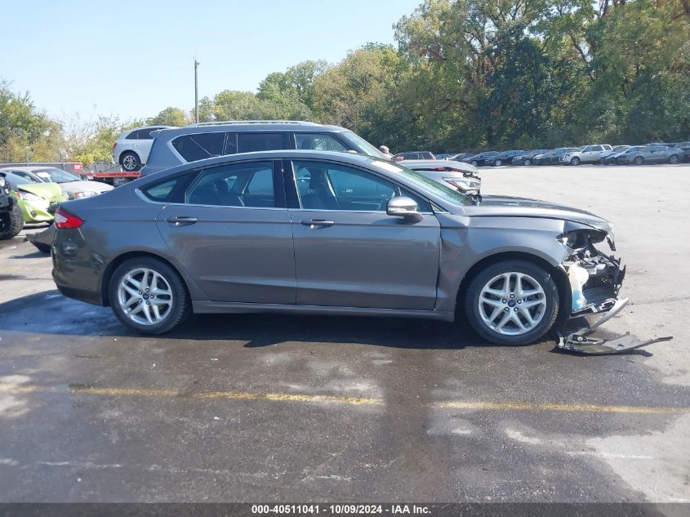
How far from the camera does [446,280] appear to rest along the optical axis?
5.53m

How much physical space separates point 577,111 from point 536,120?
383cm

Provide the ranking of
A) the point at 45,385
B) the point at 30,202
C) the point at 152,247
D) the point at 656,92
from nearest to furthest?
the point at 45,385 < the point at 152,247 < the point at 30,202 < the point at 656,92

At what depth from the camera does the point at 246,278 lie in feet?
19.1

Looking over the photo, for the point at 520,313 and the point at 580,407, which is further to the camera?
the point at 520,313

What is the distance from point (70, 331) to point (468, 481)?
14.2 feet

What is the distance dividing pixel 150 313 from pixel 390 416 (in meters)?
2.74

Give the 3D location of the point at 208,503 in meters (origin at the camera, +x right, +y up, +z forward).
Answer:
(-0.68, -1.23, 3.32)

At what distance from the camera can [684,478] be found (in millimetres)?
3502

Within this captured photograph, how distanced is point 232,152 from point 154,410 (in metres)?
5.30

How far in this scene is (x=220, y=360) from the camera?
5.40 meters

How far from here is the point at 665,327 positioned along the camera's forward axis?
20.0ft

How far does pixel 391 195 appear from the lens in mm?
5719

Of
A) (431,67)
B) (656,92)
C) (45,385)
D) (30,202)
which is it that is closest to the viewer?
(45,385)

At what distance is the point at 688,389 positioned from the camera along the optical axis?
467 cm

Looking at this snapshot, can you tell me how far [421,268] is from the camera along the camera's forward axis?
5.54m

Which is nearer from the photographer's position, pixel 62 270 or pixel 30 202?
pixel 62 270

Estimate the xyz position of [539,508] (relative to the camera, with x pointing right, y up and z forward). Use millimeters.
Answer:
(947, -1217, 3227)

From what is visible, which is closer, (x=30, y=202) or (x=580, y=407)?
(x=580, y=407)

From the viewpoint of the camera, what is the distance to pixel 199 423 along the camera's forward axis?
4.23 metres

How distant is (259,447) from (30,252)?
30.1ft

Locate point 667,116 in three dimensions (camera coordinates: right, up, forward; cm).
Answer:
(2565, 1130, 5269)

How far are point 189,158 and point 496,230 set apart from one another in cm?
513
